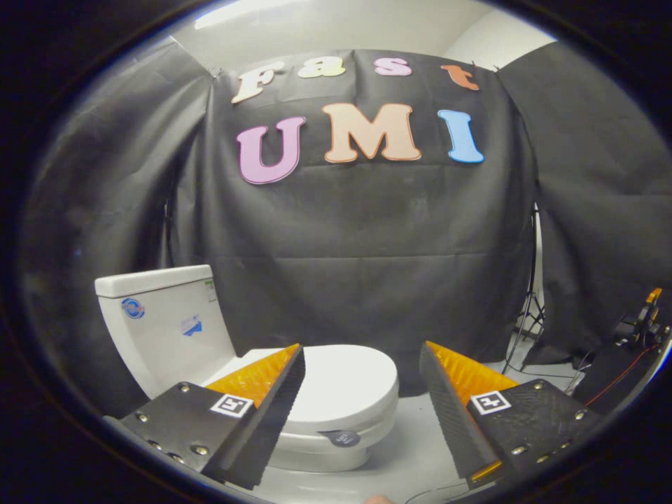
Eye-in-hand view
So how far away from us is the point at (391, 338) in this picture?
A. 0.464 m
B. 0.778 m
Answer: B. 0.778 m
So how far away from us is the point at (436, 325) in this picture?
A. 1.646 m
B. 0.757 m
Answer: B. 0.757 m
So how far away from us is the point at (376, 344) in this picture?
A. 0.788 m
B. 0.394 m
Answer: A. 0.788 m
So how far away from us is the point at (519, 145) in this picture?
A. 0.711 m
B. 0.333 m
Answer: A. 0.711 m
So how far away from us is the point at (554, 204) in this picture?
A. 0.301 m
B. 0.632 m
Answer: B. 0.632 m
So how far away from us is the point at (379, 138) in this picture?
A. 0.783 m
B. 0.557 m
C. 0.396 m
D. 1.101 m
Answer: A. 0.783 m
